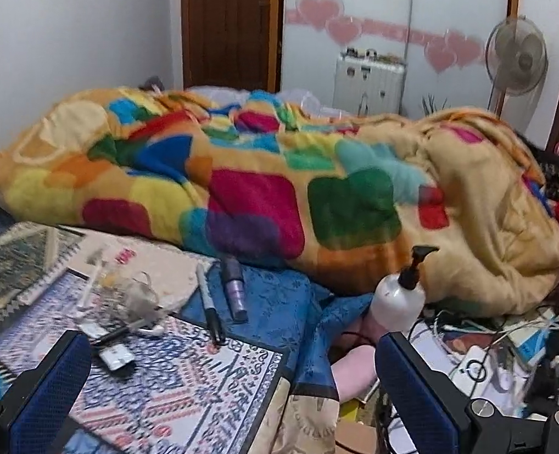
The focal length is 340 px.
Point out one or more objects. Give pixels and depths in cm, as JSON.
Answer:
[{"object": "multicoloured blanket", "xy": [268, 191], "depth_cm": 52.3}, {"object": "white pump bottle", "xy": [400, 296], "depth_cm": 40.9}]

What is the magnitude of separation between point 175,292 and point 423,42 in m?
2.090

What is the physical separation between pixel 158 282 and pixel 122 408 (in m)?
0.180

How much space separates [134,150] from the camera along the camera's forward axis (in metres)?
0.666

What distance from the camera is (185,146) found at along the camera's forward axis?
1.958 feet

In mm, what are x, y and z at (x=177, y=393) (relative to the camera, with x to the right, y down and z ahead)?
(-96, 165, 294)

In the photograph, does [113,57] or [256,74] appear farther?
[256,74]

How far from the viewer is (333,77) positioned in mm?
1956

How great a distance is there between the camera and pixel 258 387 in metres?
0.311

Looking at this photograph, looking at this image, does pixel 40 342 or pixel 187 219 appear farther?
pixel 187 219

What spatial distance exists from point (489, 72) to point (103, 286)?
1.804 m

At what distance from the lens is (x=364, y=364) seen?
16.47 inches

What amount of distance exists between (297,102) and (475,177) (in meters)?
0.715

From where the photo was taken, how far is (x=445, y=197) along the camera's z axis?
58.9cm

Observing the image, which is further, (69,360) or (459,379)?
(459,379)

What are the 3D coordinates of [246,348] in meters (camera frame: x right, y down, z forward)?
(-0.034, 0.131, 0.348)

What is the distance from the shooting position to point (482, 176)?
54.2cm

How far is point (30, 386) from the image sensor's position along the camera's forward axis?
0.070 metres
